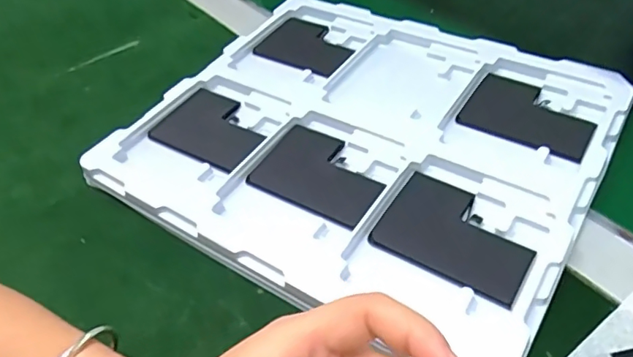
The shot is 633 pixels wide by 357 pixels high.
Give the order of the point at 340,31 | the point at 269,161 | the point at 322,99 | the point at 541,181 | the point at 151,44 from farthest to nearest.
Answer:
the point at 151,44, the point at 340,31, the point at 322,99, the point at 269,161, the point at 541,181

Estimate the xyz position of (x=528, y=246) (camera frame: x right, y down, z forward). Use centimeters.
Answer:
(12.6, 4.1, 30.5)

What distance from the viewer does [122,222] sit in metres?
0.360

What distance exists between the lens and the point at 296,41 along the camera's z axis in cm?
49.8

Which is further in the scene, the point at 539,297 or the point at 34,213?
the point at 34,213

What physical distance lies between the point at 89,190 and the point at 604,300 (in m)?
0.348

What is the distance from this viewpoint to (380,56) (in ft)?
1.490

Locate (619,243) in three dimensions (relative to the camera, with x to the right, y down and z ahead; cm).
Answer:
(18.6, 4.0, 31.5)

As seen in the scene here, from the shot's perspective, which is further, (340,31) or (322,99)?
(340,31)

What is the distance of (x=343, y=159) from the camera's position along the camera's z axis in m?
0.368

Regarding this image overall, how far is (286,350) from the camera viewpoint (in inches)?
7.29

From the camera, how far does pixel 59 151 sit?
0.421 m

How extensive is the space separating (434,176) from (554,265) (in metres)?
0.095

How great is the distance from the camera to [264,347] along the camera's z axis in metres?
0.190

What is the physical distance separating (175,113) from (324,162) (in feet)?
0.469

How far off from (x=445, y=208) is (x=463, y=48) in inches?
6.68

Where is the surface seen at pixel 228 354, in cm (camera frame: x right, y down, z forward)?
(-3.4, 6.8, 19.7)

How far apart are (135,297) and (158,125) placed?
150 millimetres

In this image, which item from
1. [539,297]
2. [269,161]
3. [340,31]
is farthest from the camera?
[340,31]

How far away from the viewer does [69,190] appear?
0.385 metres

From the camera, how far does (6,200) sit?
1.263ft

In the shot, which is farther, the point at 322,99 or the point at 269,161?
the point at 322,99

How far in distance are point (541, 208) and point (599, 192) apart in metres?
0.056
